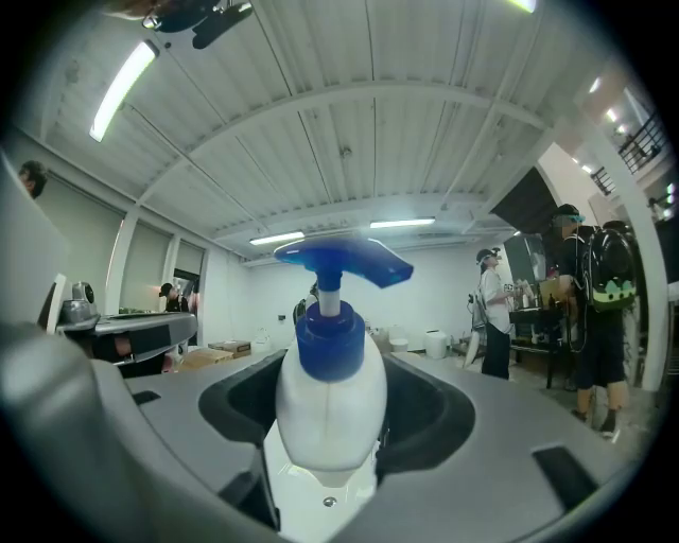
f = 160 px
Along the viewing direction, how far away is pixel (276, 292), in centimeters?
400.8cm
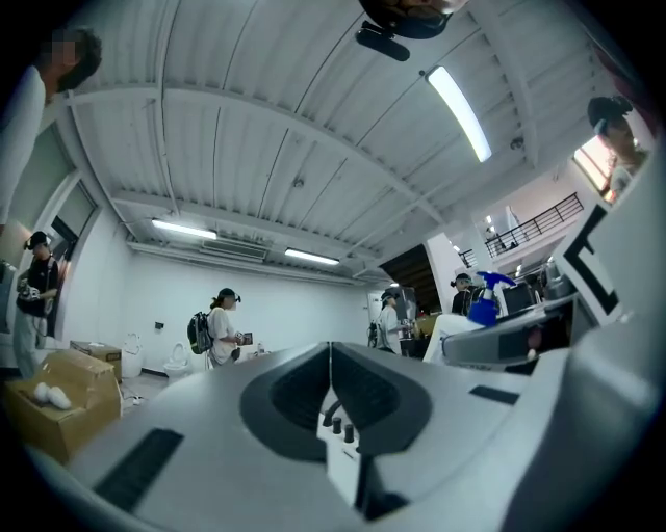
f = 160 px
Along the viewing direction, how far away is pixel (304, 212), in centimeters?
236.4cm
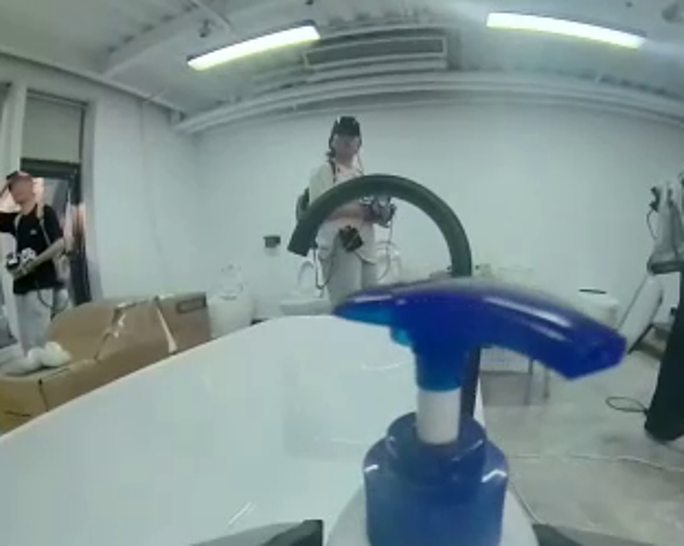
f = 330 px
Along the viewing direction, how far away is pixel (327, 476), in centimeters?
83.3cm
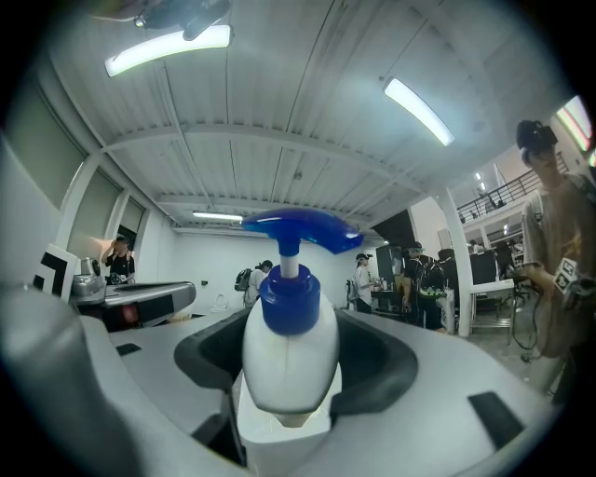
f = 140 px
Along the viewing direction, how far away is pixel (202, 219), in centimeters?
361.1cm
